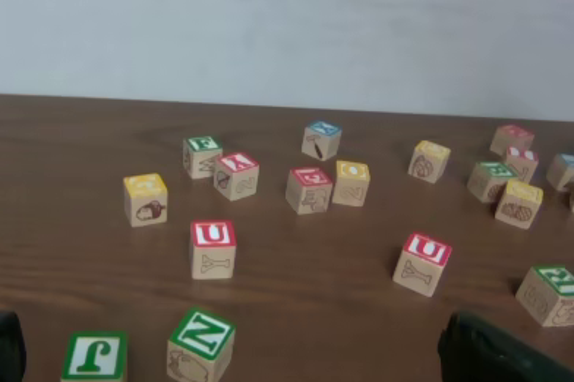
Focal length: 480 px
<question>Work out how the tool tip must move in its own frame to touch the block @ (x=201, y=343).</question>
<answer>The hand-frame displacement from the fingertips to the block @ (x=201, y=343) is 0.014 m left, 0.127 m down and 0.121 m forward.</answer>
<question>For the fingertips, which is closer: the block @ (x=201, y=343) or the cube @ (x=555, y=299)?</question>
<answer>The hand is nearer to either the block @ (x=201, y=343) or the cube @ (x=555, y=299), and that one is the block.</answer>
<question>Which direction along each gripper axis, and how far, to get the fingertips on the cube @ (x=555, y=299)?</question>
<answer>In the tool frame, the offset from the fingertips to the cube @ (x=555, y=299) is 0.222 m right, 0.146 m down and 0.178 m forward.</answer>
